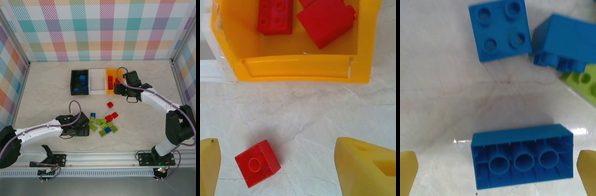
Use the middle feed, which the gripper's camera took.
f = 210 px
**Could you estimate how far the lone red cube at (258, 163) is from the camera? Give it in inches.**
about 8 in

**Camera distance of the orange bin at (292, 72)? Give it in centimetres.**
about 19 cm

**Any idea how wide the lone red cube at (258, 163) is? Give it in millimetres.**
about 36 mm

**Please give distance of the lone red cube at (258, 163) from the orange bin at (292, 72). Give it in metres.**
about 0.09 m

